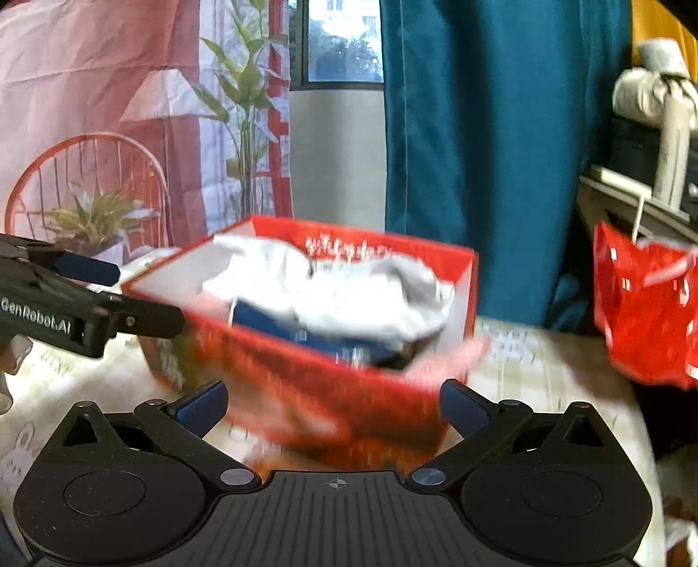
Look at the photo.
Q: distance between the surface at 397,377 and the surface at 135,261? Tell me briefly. It's about 26.3 inches.
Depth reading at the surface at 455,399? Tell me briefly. 4.2 inches from the camera.
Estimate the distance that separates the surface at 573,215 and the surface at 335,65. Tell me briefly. Roughly 78.2 inches.
